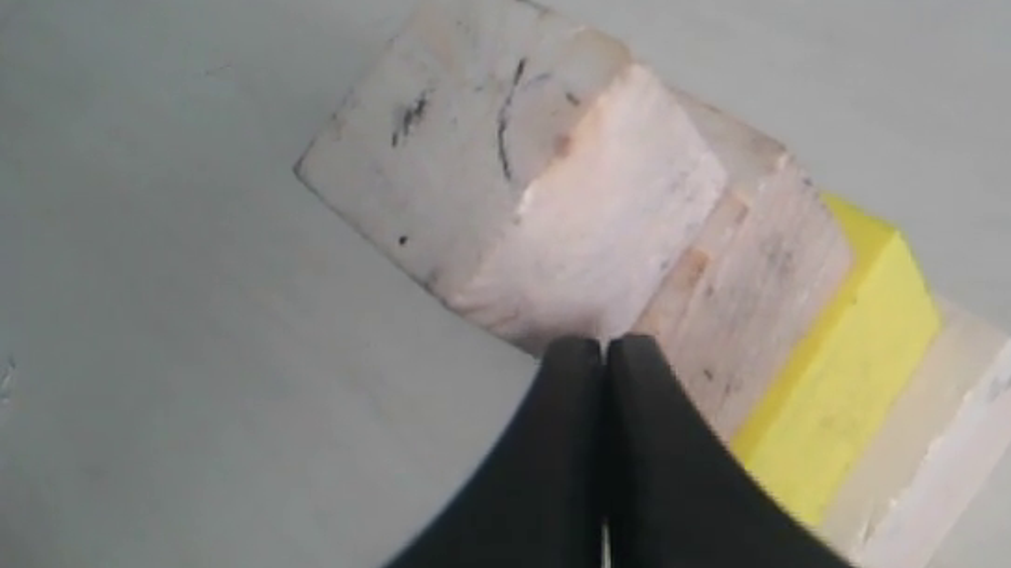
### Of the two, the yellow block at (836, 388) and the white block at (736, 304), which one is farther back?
the yellow block

